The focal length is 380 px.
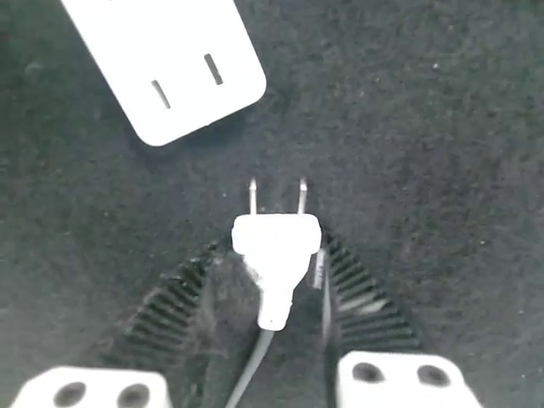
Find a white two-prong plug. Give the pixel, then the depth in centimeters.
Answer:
(276, 242), 10.8 centimeters

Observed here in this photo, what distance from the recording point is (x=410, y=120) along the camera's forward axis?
102mm

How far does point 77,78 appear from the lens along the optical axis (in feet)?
0.307

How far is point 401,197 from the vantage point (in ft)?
0.364

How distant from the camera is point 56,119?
0.097 metres

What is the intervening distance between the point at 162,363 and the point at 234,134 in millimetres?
56

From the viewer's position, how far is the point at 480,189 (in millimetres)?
111

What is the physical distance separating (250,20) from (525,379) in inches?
6.19

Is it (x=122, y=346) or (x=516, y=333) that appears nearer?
(x=122, y=346)

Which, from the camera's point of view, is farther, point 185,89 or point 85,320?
point 85,320

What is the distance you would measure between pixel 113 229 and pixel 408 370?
0.272 feet

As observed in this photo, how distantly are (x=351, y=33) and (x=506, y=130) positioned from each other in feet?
0.165

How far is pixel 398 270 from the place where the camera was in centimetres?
12.1

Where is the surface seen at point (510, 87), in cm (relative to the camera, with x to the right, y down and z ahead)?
(6.2, -2.9, 10.0)

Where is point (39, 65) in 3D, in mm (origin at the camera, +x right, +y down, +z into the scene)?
(-54, -32, 92)

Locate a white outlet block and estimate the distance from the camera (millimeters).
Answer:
(166, 64), 76 millimeters

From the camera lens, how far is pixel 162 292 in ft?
0.321

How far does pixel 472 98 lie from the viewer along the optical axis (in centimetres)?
10.0

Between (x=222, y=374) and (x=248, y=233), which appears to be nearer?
(x=248, y=233)
